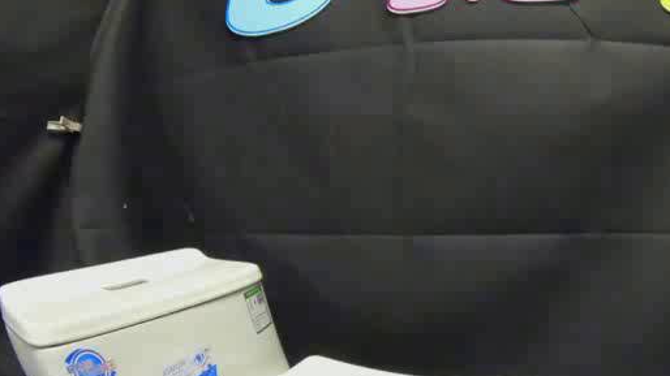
Depth comparison of point column 361, row 327 and point column 227, row 319: the farther is point column 361, row 327.
The distance between the lens and point column 342, row 147 is 78.3 cm.
distance from point column 485, row 83 to point column 372, row 280 is roughly 44.3 cm
